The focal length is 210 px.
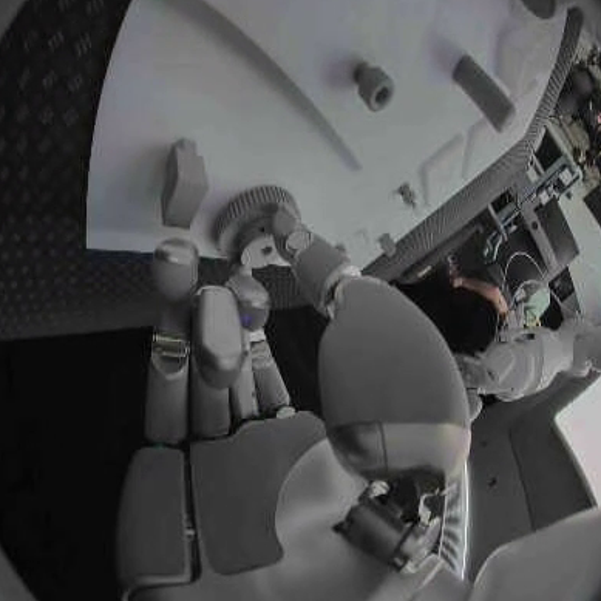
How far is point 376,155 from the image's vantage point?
0.125m

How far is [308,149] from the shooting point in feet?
0.358

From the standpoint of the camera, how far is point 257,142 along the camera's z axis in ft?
0.302

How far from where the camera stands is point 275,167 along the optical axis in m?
0.111

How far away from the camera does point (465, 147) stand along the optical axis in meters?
0.160

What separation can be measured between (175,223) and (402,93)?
0.423 ft

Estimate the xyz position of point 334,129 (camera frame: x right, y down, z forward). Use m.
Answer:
(0.017, -0.069, 0.090)

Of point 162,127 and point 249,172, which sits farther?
point 249,172

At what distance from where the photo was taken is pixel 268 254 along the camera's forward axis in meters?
0.137

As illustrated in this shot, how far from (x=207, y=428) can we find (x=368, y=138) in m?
0.149

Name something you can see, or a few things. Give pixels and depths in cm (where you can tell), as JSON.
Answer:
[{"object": "white board", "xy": [286, 50]}, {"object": "toothed gear", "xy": [246, 207], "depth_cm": 11.3}, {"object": "short peg", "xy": [376, 87], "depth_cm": 5.8}]

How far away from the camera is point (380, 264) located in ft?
1.500

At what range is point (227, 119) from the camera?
0.075 metres

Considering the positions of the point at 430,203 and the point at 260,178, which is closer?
the point at 260,178

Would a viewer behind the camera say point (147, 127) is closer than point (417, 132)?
Yes

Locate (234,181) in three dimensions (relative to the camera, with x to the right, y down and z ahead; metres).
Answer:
(-0.037, -0.053, 0.106)

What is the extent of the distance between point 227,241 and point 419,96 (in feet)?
0.462

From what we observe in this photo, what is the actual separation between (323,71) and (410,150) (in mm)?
113
